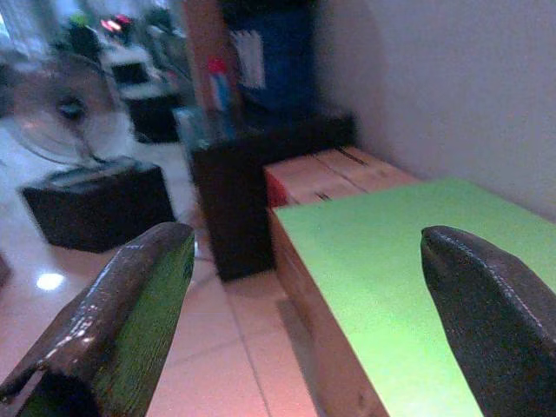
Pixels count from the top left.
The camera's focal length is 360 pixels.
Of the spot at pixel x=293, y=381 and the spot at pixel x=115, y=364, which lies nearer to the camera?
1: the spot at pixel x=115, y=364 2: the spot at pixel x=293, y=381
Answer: 1: the spot at pixel x=115, y=364
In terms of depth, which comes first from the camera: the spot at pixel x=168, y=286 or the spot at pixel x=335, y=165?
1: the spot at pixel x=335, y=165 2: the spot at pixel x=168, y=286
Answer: 2: the spot at pixel x=168, y=286
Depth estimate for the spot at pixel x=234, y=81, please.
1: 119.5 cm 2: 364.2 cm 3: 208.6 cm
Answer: 1: 119.5 cm
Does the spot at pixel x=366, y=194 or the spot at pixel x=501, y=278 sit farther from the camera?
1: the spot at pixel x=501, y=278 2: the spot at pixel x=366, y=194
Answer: 2: the spot at pixel x=366, y=194
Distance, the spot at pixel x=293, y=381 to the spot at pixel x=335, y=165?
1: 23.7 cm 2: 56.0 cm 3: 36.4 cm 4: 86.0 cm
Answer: 2: 56.0 cm
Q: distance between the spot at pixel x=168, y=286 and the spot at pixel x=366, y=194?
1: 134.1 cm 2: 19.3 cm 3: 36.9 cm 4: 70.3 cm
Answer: 4: 70.3 cm
